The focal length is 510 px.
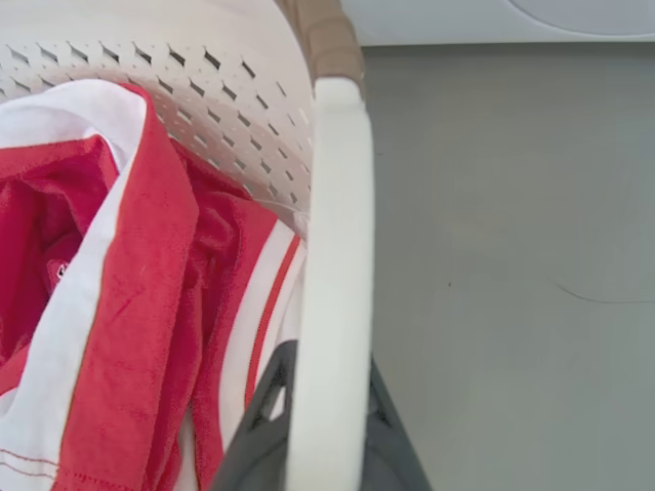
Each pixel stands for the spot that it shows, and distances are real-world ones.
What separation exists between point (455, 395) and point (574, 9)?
0.163 metres

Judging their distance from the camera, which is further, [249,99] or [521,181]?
[521,181]

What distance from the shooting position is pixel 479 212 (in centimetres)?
24.0

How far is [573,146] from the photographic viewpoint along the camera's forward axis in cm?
23.8

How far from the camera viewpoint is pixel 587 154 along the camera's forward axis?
23.6cm

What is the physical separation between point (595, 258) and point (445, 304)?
0.221ft

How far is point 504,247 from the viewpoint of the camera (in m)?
0.235

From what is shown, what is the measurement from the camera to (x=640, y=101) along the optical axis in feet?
0.772

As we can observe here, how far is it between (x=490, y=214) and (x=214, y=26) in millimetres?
157

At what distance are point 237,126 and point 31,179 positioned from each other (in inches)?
2.73

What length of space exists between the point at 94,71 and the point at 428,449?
0.650ft

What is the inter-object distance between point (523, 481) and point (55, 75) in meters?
0.235

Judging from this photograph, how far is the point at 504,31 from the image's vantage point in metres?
0.211

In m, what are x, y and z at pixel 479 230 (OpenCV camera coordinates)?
(0.071, -0.007, 0.239)

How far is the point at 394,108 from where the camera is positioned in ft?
0.844

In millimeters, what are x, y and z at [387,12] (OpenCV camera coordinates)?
(24, -93, 206)

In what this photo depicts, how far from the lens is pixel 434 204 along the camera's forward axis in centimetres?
24.5

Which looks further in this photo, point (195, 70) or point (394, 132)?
point (394, 132)

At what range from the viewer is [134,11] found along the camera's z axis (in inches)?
5.26

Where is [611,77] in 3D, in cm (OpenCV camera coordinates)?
(13.2, -7.8, 24.0)

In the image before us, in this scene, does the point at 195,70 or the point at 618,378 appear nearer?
the point at 195,70
